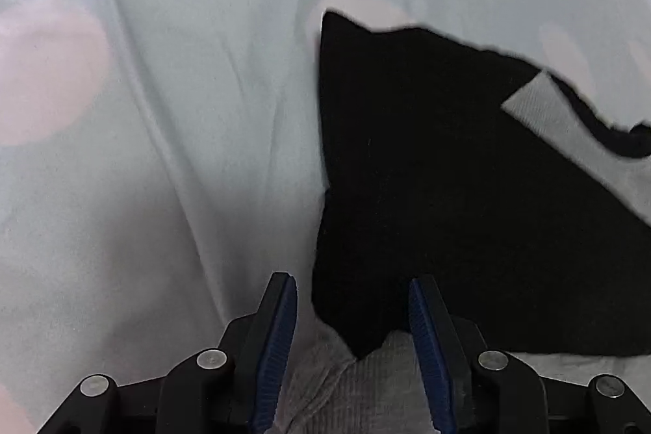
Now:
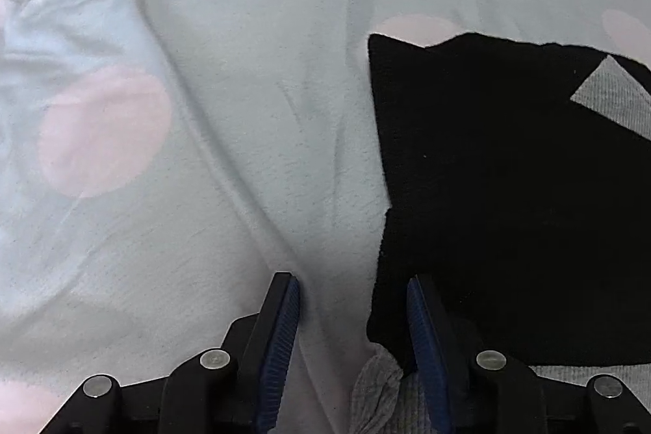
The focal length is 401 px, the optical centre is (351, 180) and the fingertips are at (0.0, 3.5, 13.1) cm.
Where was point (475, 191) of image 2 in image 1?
[407, 188]
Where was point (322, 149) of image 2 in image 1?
[261, 119]
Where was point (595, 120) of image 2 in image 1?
[520, 129]
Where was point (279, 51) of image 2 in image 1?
[228, 8]
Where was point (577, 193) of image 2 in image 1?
[499, 202]
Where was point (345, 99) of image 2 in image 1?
[289, 70]
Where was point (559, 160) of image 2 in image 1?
[485, 167]
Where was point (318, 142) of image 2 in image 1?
[257, 112]
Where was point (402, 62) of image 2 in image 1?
[351, 43]
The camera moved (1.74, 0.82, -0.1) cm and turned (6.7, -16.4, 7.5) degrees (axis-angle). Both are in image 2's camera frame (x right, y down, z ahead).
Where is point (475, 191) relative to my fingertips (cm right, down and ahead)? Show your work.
Match in image 1: (407, 188)
Lens distortion: too large to triangulate
Depth by eye ≈ 14.2 cm
Right of the camera = (x - centre x) · depth / focal length = (475 - 351) · 14.2 / 401 = 4.4 cm
Down from the camera = (y - centre y) · depth / focal length = (191 - 180) · 14.2 / 401 = 0.4 cm
Offset = (right, down, depth) - fingertips = (4.4, 0.4, 14.2) - (0.0, 3.5, 13.1) = (4.4, -3.1, 1.1) cm
If I closed now, would that point be between the fingertips? no
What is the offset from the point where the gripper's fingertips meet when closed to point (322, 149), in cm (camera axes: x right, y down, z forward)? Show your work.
Match in image 1: (261, 119)
Lens distortion: small
Without the rotation = (261, 119) rotated by (-6.7, 16.4, -7.5) degrees = (373, 172)
Shift in x = 373 - 322 = 51 px
Pixels from centre = 373 - 351 = 22 px
Depth = (focal length · move right - pixels from centre · move ahead) / shift = (401 · 1.74 - 22 · (-0.1)) / 51 = (697.74 - (-2.2)) / 51 = 699.94 / 51 = 13.7 cm
Right of the camera = (x - centre x) · depth / focal length = (322 - 351) · 13.7 / 401 = -1.0 cm
Down from the camera = (y - centre y) · depth / focal length = (149 - 180) · 13.7 / 401 = -1.1 cm
Offset = (right, down, depth) - fingertips = (-1.0, -1.1, 13.7) - (0.0, 3.5, 13.1) = (-1.0, -4.6, 0.6) cm
If I closed now, would that point be between the fingertips? no
